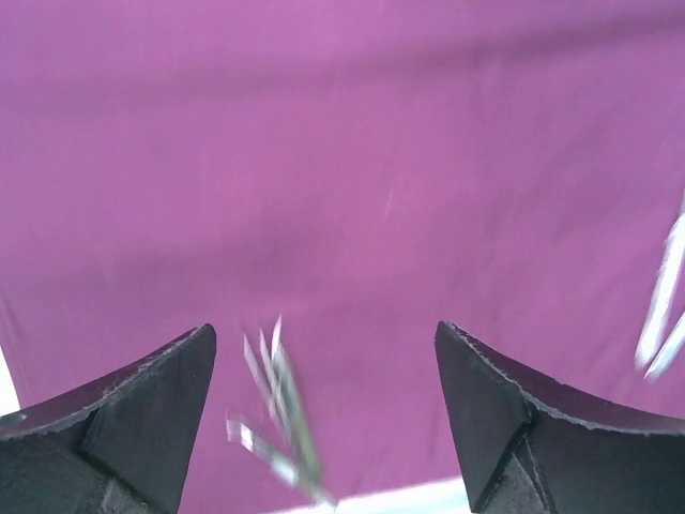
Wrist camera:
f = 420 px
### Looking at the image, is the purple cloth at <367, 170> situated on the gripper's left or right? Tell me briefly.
Confirmed: right.

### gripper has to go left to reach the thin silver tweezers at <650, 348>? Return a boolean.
false

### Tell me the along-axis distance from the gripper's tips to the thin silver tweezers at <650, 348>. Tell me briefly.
Around 6.8 centimetres to go.

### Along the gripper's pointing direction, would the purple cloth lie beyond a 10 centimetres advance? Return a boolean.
true

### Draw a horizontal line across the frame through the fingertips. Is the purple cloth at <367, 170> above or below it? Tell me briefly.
In the frame, the purple cloth at <367, 170> is above the fingertips.

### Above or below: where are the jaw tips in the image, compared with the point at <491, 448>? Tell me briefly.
In the image, the jaw tips are above the point at <491, 448>.

